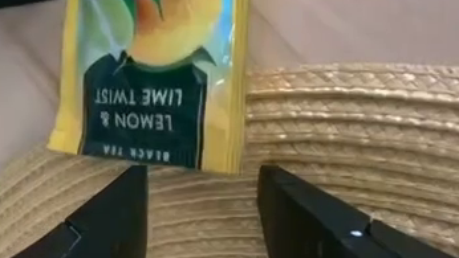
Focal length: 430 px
1. How much left-right adjustment before the fingers are lined up with the green-and-yellow tea sachet? Report lengths in centimetres.
Best guess: 1.5 centimeters to the left.
2. Vertical misalignment, gripper frame, to the green-and-yellow tea sachet: how much and which way? Report lengths in centimetres.
Around 3.7 centimeters up, I think.
3. How far past the fingertips, in the pointing direction, is the green-and-yellow tea sachet? Report lengths in centimetres.
Close to 2.4 centimeters.
